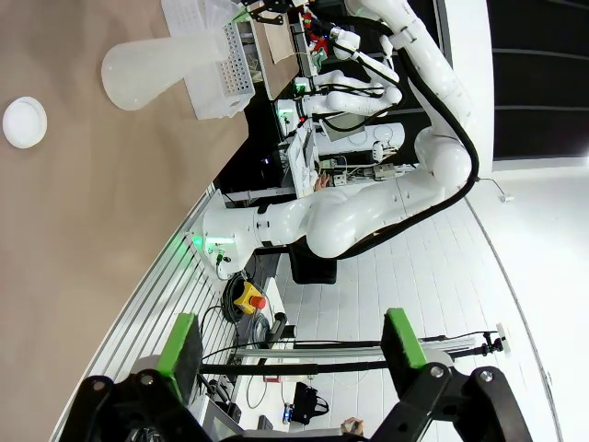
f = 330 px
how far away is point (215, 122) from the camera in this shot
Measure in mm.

723 millimetres

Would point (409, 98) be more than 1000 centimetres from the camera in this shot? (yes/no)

no

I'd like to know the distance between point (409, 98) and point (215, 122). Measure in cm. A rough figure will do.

476 centimetres

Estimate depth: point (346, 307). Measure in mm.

3306 millimetres

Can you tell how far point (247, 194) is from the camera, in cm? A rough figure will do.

219 centimetres

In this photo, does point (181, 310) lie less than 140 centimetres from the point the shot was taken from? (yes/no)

yes

